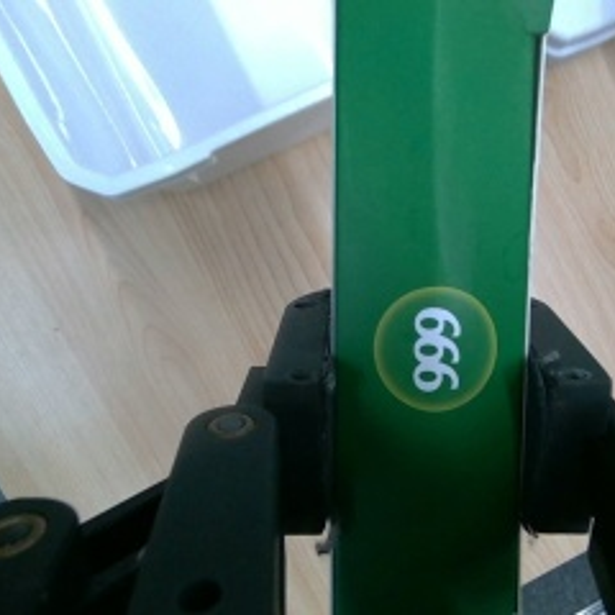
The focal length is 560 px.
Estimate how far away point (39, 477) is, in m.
0.339
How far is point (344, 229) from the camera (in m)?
0.081
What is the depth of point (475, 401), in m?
0.082
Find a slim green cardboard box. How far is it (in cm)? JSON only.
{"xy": [439, 57], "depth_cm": 7.8}
